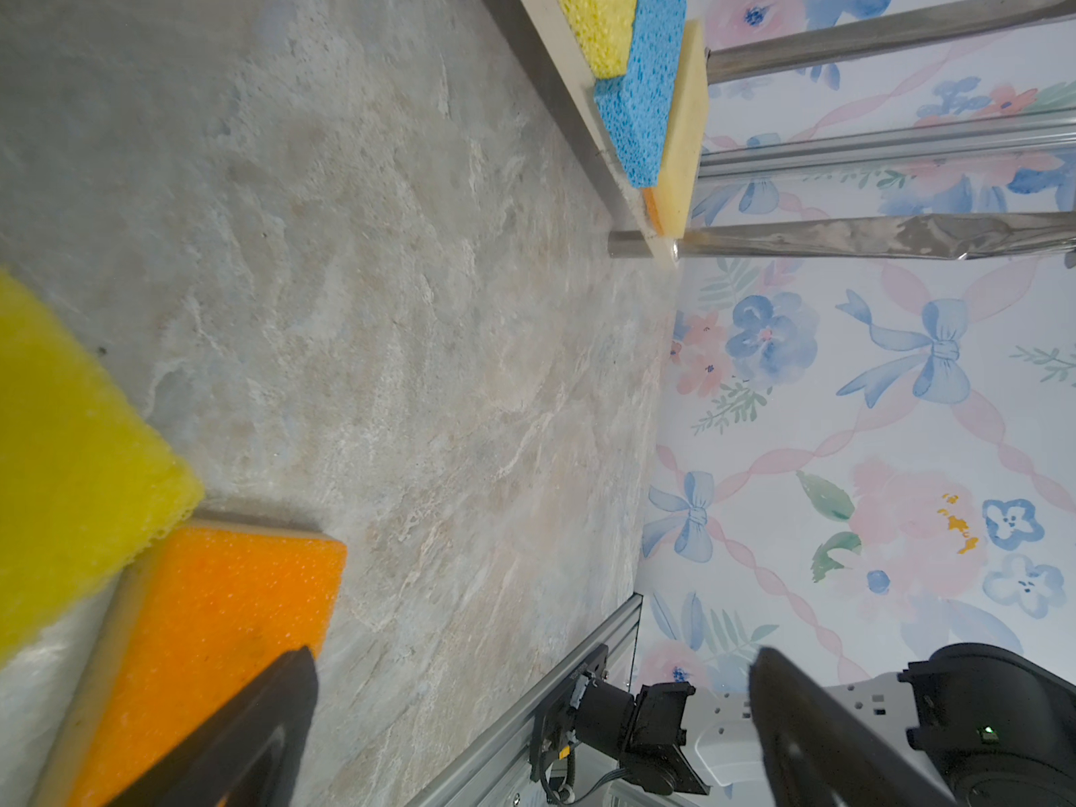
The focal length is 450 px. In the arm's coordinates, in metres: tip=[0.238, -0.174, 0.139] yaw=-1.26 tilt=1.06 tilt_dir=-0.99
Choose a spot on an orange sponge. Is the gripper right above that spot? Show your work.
Orange sponge: at (224, 598)
Spot straight below the gripper: (227, 539)
Offset right in the picture ~ -0.003 m
Offset up in the picture ~ -0.018 m
Picture right, in the arm's axes = (cos(yaw), sin(yaw)) = (cos(-1.26), sin(-1.26)) = (0.306, -0.952)
Picture up, in the arm's axes = (-sin(yaw), cos(yaw)) = (0.952, 0.306)
Move = offset right * picture right + offset up * picture up = -0.003 * (0.306, -0.952) + (-0.018) * (0.952, 0.306) = (-0.018, -0.003) m
Target = tip + move = (0.238, -0.174) + (-0.018, -0.003) = (0.220, -0.177) m
Length of the move = sqrt((-0.018)**2 + (-0.003)**2) = 0.018 m
Lined up (within 0.02 m)? 0.018 < 0.02, so yes
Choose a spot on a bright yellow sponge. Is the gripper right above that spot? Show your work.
Bright yellow sponge: at (41, 483)
Spot straight below the gripper: (227, 539)
Offset right in the picture ~ -0.038 m
Offset up in the picture ~ 0.031 m
Picture right, in the arm's axes = (cos(yaw), sin(yaw)) = (cos(-1.26), sin(-1.26)) = (0.306, -0.952)
Picture up, in the arm's axes = (-sin(yaw), cos(yaw)) = (0.952, 0.306)
Move = offset right * picture right + offset up * picture up = -0.038 * (0.306, -0.952) + 0.031 * (0.952, 0.306) = (0.018, 0.046) m
Target = tip + move = (0.238, -0.174) + (0.018, 0.046) = (0.256, -0.128) m
Length of the move = sqrt(0.018**2 + 0.046**2) = 0.049 m
Lined up (within 0.02 m)? 0.049 >= 0.02, so no
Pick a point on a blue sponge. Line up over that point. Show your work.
Blue sponge: at (633, 99)
Spot straight below the gripper: (227, 539)
Offset right in the picture ~ 0.189 m
Offset up in the picture ~ 0.169 m
Picture right, in the arm's axes = (cos(yaw), sin(yaw)) = (cos(-1.26), sin(-1.26)) = (0.306, -0.952)
Picture up, in the arm's axes = (-sin(yaw), cos(yaw)) = (0.952, 0.306)
Move = offset right * picture right + offset up * picture up = 0.189 * (0.306, -0.952) + 0.169 * (0.952, 0.306) = (0.219, -0.128) m
Target = tip + move = (0.238, -0.174) + (0.219, -0.128) = (0.457, -0.302) m
Length of the move = sqrt(0.219**2 + (-0.128)**2) = 0.254 m
Already lined up (within 0.02 m)? 0.254 >= 0.02, so no
